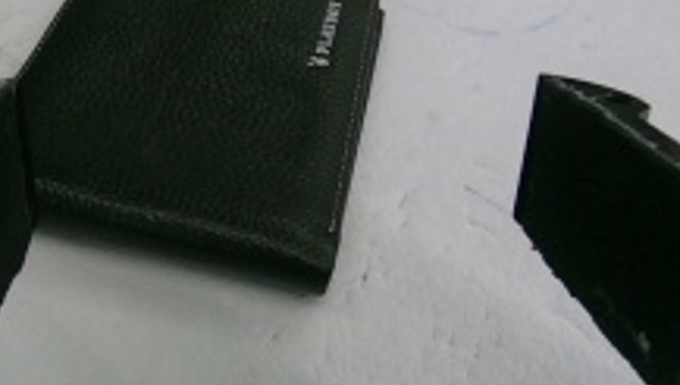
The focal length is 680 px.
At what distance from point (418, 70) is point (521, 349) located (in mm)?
95

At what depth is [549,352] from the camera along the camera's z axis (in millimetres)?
170

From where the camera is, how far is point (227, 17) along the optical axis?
0.205 meters

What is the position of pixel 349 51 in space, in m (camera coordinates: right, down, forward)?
(0.002, -0.042, 0.203)

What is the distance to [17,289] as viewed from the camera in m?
0.155

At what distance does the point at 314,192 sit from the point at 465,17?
11.1 cm

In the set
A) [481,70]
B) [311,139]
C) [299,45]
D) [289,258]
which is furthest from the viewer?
[481,70]

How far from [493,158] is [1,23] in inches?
6.41

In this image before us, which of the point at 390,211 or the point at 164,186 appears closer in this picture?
the point at 164,186

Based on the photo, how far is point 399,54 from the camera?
8.99 inches

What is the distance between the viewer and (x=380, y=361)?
0.161 m

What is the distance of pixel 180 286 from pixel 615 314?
9.9 centimetres

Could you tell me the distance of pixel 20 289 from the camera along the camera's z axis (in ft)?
0.509

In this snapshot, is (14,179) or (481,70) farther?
(481,70)

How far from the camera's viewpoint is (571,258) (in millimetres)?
108

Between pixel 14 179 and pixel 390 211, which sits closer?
pixel 14 179

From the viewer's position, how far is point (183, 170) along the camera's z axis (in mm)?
165

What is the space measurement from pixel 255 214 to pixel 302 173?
0.69 inches

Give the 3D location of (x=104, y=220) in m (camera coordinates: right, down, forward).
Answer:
(-0.056, 0.007, 0.156)

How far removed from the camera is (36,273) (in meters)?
0.158

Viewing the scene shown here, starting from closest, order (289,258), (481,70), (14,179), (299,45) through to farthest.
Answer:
(14,179), (289,258), (299,45), (481,70)

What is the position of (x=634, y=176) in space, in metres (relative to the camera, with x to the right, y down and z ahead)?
(0.037, -0.002, 0.094)

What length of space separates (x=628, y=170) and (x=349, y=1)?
141 millimetres
